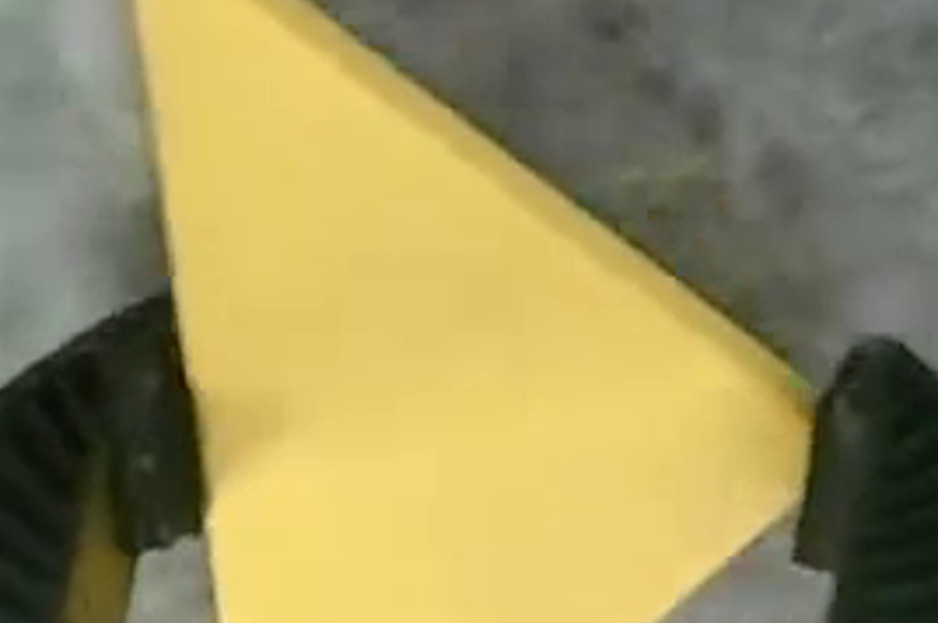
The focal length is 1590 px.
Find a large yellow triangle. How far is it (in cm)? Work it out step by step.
Position in the image: (484, 432)
Endpoints: (205, 431), (775, 357)
Apparent size = sqrt((775 - 205)**2 + (431 - 357)**2) = 575 px
Physical size ~ 4.1 cm
Distance = focal length * physical size / apparent size = 1590 * 4.1 / 575 = 11.3 cm
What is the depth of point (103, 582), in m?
0.102
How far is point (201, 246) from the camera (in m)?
0.111
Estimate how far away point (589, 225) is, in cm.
11.1
